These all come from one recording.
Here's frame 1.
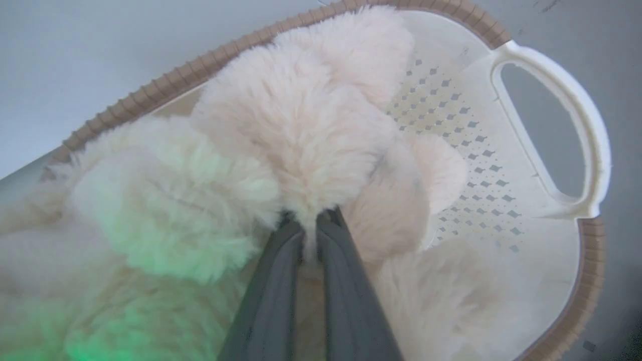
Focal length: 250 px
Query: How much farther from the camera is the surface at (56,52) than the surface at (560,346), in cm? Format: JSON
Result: {"value_cm": 2.3}
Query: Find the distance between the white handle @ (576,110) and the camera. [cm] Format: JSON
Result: {"value_cm": 12.6}
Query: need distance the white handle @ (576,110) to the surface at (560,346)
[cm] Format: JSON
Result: {"value_cm": 13.4}
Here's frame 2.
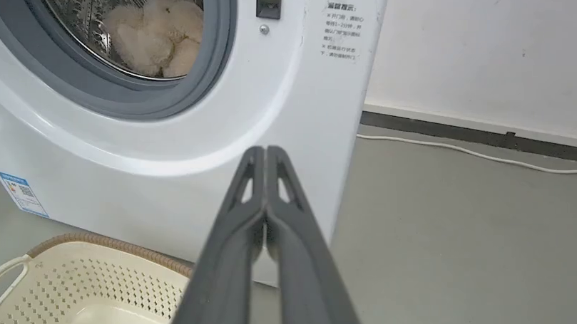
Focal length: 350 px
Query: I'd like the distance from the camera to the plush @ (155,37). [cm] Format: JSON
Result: {"value_cm": 55.3}
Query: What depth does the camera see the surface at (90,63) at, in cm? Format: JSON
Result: {"value_cm": 47.8}
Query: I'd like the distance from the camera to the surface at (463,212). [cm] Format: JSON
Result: {"value_cm": 77.5}
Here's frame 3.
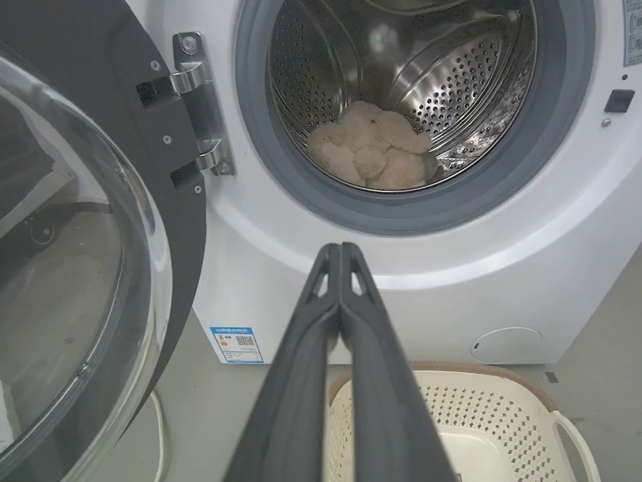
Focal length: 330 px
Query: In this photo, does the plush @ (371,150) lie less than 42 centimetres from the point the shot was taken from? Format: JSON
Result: {"value": false}
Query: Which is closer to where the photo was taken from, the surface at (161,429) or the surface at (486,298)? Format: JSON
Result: {"value": "surface at (486,298)"}
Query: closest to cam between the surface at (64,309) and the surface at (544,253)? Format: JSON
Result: {"value": "surface at (64,309)"}
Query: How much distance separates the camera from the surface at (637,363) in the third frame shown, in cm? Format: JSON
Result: {"value_cm": 55.5}
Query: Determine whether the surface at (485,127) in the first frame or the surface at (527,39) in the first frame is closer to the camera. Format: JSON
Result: {"value": "surface at (485,127) in the first frame"}
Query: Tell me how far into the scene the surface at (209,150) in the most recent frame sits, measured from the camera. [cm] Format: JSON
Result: {"value_cm": 33.9}
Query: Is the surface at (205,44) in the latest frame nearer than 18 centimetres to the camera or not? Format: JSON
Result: {"value": false}
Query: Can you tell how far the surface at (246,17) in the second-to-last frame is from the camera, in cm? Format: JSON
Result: {"value_cm": 31.5}
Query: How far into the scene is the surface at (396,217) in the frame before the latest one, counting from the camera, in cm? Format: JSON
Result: {"value_cm": 75.7}
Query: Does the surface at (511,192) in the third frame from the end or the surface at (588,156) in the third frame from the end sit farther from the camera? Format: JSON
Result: {"value": "surface at (511,192) in the third frame from the end"}
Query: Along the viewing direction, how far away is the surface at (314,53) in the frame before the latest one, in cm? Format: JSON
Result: {"value_cm": 30.3}
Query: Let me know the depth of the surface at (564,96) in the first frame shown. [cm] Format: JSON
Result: {"value_cm": 13.0}
